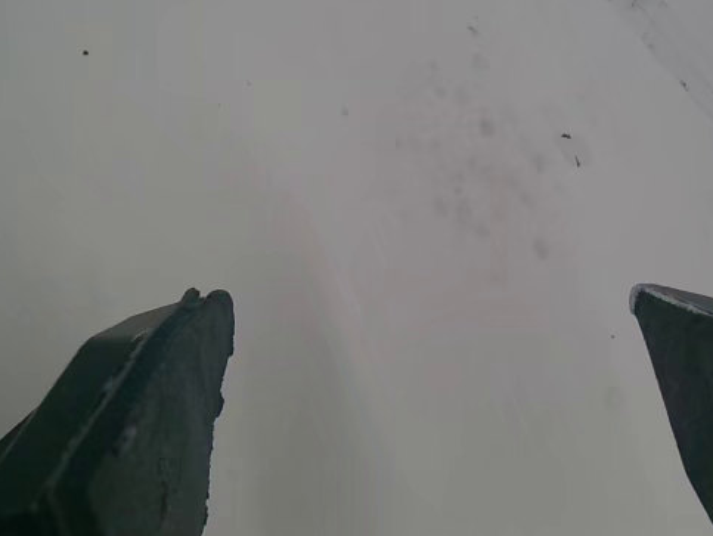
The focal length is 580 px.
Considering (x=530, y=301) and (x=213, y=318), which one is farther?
(x=530, y=301)

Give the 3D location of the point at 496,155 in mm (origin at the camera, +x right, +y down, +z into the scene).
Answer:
(48, -38, 195)

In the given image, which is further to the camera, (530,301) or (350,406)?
(530,301)

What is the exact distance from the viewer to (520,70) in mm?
213

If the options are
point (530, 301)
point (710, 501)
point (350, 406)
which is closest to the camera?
point (710, 501)

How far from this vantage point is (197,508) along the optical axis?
8.0 centimetres

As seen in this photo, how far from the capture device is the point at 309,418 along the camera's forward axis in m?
0.135

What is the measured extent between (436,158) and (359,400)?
0.269 ft

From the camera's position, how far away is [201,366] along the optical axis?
0.088m

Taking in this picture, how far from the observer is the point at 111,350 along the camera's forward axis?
7.1 cm

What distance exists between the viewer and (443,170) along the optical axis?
18.3 cm

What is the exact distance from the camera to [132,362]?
0.069 metres

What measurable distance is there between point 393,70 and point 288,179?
0.059 metres

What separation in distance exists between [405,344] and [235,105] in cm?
7.9

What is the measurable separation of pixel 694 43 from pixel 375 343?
9.50 inches

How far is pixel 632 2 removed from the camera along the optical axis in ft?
0.856

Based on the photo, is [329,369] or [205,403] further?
[329,369]

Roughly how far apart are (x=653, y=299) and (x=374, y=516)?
7.8cm

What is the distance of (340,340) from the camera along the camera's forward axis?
0.485 ft

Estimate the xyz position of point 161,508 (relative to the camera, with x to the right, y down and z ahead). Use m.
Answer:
(-0.022, 0.028, 0.069)

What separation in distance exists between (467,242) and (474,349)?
0.110 ft

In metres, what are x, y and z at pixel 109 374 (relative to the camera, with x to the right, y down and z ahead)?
(-0.027, 0.012, 0.067)

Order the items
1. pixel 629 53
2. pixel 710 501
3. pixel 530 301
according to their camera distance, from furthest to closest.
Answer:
pixel 629 53, pixel 530 301, pixel 710 501
